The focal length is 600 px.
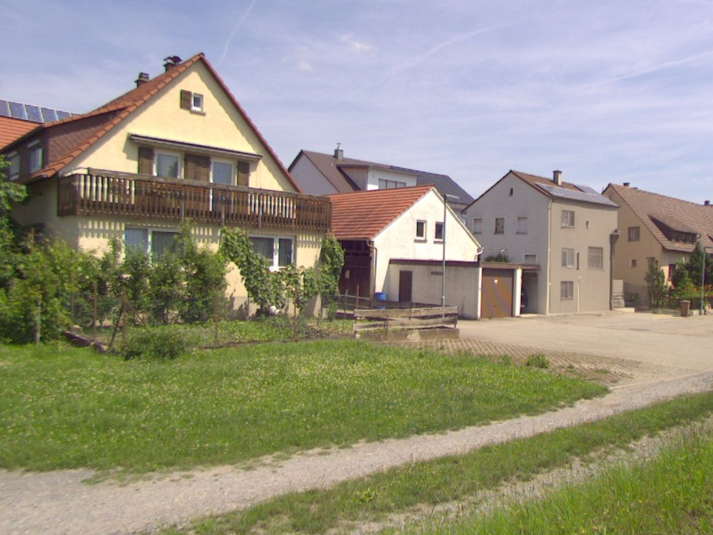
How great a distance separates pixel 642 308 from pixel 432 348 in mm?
27327

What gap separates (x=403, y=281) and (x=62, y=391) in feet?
73.9

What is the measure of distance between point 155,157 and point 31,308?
12.8 m

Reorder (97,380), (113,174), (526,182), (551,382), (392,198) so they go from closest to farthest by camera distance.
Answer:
1. (97,380)
2. (551,382)
3. (113,174)
4. (392,198)
5. (526,182)

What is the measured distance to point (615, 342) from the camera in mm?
17634

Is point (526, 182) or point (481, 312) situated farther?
point (526, 182)

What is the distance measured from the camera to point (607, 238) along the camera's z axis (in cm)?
4487

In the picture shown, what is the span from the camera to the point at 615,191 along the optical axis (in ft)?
179

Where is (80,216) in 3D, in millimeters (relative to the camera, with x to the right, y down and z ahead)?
(-8097, -1461, 18537)

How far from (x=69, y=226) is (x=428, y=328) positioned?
11.3 m

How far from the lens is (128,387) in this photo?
890 cm

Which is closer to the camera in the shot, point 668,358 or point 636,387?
point 636,387

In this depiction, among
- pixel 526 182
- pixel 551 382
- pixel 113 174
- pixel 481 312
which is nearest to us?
pixel 551 382

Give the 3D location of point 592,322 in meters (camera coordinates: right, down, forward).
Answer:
(10.65, 2.40, 26.49)

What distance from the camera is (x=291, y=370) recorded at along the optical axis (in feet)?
34.8

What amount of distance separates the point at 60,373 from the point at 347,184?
36907 millimetres

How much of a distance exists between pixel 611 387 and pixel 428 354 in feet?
12.4

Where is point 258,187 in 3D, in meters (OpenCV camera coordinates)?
(-3.81, -3.00, 24.27)

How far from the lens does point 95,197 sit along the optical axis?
18478 mm

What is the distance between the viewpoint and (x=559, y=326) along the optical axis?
77.3 ft

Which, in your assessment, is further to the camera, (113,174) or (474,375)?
(113,174)

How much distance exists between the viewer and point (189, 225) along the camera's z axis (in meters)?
20.5

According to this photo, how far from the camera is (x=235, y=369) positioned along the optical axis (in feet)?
34.0
